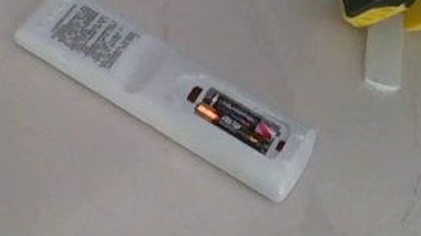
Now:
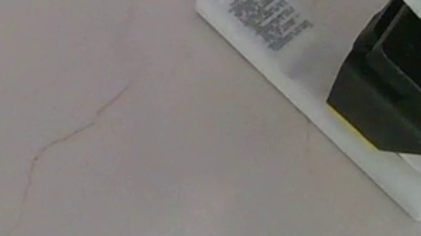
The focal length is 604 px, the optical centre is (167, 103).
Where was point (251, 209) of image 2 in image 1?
[113, 216]
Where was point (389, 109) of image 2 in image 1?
moved
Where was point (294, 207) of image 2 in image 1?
[156, 210]
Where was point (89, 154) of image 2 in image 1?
out of view
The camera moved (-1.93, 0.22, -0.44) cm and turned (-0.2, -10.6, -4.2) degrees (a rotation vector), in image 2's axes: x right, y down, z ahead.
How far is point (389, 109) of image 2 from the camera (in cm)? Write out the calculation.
Same point in image 1: it moved, so can't triangulate
Depth by eye ≈ 26.3 cm
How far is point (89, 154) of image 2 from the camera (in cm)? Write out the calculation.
Same point in image 1: out of view, so can't triangulate
Depth by eye ≈ 33.9 cm
